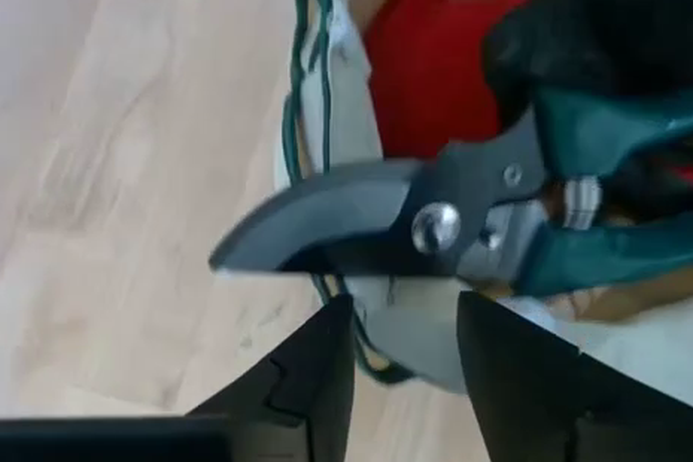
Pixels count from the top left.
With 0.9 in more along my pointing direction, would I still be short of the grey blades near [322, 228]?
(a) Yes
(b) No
b
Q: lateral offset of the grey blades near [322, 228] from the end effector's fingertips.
Left 1.8 cm
